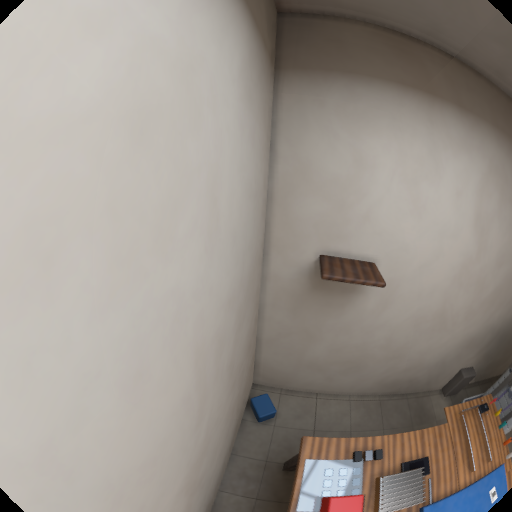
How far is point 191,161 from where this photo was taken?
0.786 feet

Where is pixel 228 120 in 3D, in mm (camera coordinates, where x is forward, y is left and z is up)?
(321, 50, 246)

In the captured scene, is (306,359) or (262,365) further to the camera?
(262,365)

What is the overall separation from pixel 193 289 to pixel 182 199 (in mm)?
139

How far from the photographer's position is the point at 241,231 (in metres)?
0.539

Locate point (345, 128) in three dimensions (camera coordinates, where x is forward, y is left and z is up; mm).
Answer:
(654, -349, 497)

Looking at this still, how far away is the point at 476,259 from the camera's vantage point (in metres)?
0.689

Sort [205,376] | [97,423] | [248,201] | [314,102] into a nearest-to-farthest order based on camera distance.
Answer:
[97,423] < [205,376] < [248,201] < [314,102]

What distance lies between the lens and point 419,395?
1206 mm

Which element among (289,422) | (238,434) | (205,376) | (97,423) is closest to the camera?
(97,423)

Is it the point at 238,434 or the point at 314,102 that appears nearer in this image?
the point at 314,102

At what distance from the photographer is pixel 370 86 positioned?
0.541 meters

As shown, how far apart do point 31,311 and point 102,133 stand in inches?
5.10

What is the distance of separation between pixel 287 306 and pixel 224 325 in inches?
24.96

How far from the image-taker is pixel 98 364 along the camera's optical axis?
12.5 cm

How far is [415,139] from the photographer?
23.02 inches

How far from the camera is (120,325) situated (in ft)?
0.512

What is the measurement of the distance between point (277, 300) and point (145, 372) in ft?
3.018

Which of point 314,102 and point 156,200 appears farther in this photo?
point 314,102

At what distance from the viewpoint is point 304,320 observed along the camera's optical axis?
1.097 m

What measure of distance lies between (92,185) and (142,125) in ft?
0.244

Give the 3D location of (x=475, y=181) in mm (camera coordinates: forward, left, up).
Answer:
(547, -1053, 357)

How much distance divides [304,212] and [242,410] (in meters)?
1.323
